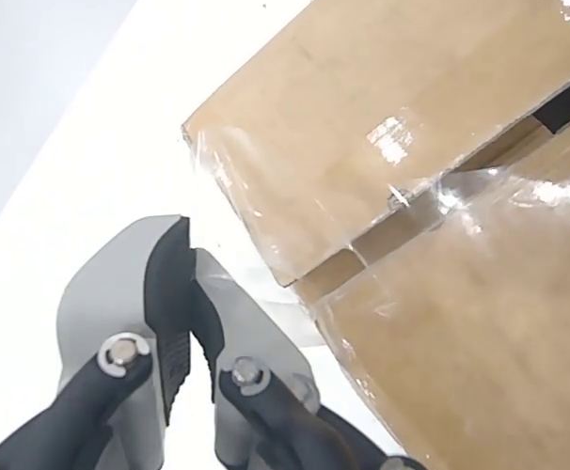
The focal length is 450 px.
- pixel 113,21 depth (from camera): 1294 mm
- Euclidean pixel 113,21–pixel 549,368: 1453 mm
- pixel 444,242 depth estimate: 179 mm
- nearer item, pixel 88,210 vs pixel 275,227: pixel 275,227
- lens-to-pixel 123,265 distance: 103 mm
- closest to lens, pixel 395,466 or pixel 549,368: pixel 395,466
